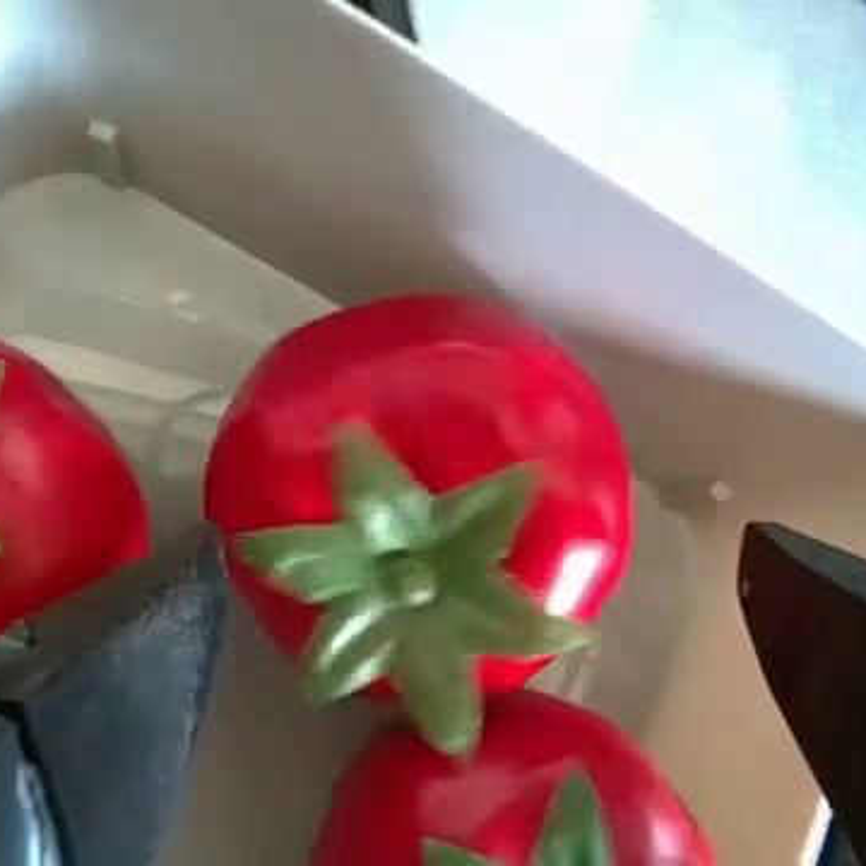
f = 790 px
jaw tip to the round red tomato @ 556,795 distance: 3.9 centimetres
